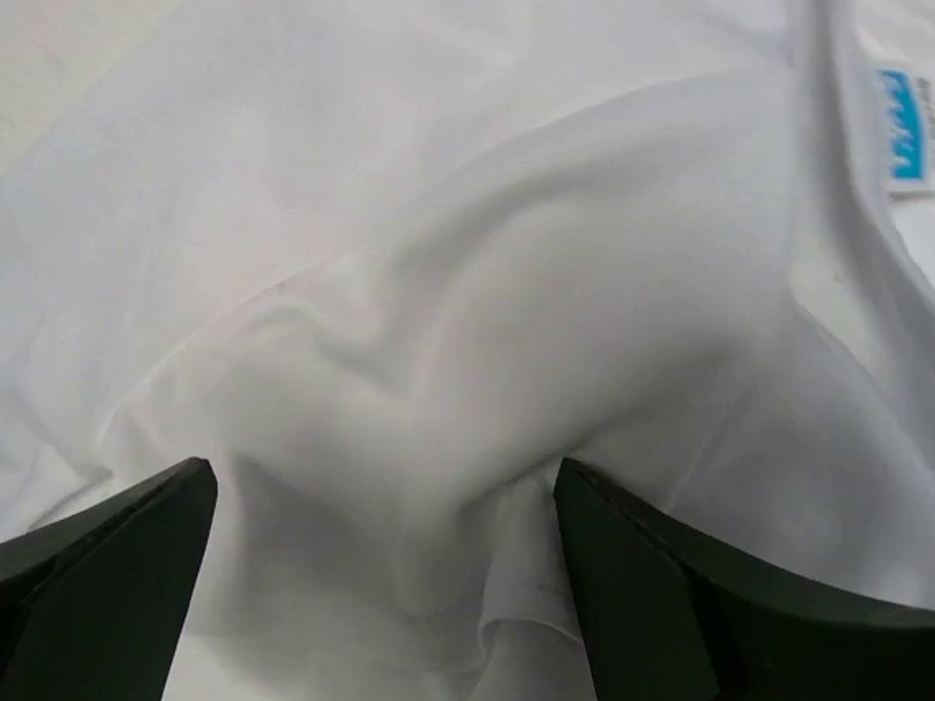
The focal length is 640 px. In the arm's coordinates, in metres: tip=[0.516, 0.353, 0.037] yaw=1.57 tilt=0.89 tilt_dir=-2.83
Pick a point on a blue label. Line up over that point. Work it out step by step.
Blue label: at (898, 126)
Where the gripper would land: (407, 464)
Error right in the image ≈ 0.100 m
Error up in the image ≈ 0.070 m
Image right, in the arm's axes = (cos(yaw), sin(yaw)) = (cos(1.57), sin(1.57)) = (0.001, 1.000)
Image up, in the arm's axes = (-sin(yaw), cos(yaw)) = (-1.000, 0.001)
Move = error right × image right + error up × image up = 0.100 × (0.001, 1.000) + 0.070 × (-1.000, 0.001) = (-0.070, 0.100) m
Target = tip + move = (0.516, 0.353) + (-0.070, 0.100) = (0.446, 0.453) m
Distance to move = √((-0.070)² + 0.100²) = 0.122 m
Lined up before moving (within 0.02 m)? 0.122 ≥ 0.02, so no
